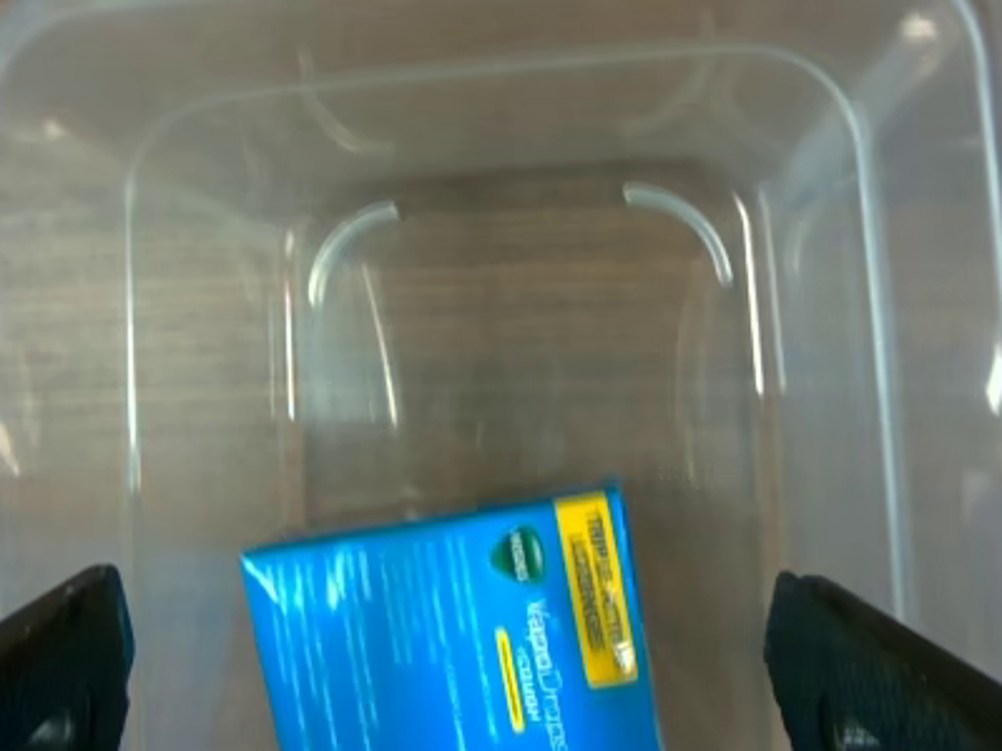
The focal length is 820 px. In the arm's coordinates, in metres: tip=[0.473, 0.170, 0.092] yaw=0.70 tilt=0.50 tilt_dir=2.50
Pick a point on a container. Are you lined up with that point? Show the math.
Container: at (503, 199)
Spot straight below the gripper: (521, 475)
Gap right in the picture ~ -0.004 m
Gap up in the picture ~ 0.068 m
Picture right, in the arm's axes = (cos(yaw), sin(yaw)) = (cos(0.70), sin(0.70)) = (0.765, 0.644)
Picture up, in the arm's axes = (-sin(yaw), cos(yaw)) = (-0.644, 0.765)
Move = gap right * picture right + gap up * picture up = -0.004 * (0.765, 0.644) + 0.068 * (-0.644, 0.765) = (-0.047, 0.049) m
New position = tip + move = (0.473, 0.170) + (-0.047, 0.049) = (0.426, 0.219) m
Length of the move = sqrt((-0.047)**2 + 0.049**2) = 0.068 m
Lined up (within 0.02 m)? 0.068 >= 0.02, so no
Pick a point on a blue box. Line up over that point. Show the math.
Blue box: at (453, 626)
Spot straight below the gripper: (521, 475)
Gap right in the picture ~ -0.011 m
Gap up in the picture ~ -0.024 m
Picture right, in the arm's axes = (cos(yaw), sin(yaw)) = (cos(0.70), sin(0.70)) = (0.765, 0.644)
Picture up, in the arm's axes = (-sin(yaw), cos(yaw)) = (-0.644, 0.765)
Move = gap right * picture right + gap up * picture up = -0.011 * (0.765, 0.644) + (-0.024) * (-0.644, 0.765) = (0.007, -0.025) m
New position = tip + move = (0.473, 0.170) + (0.007, -0.025) = (0.480, 0.145) m
Length of the move = sqrt(0.007**2 + (-0.025)**2) = 0.026 m
Lined up already (within 0.02 m)? 0.026 >= 0.02, so no
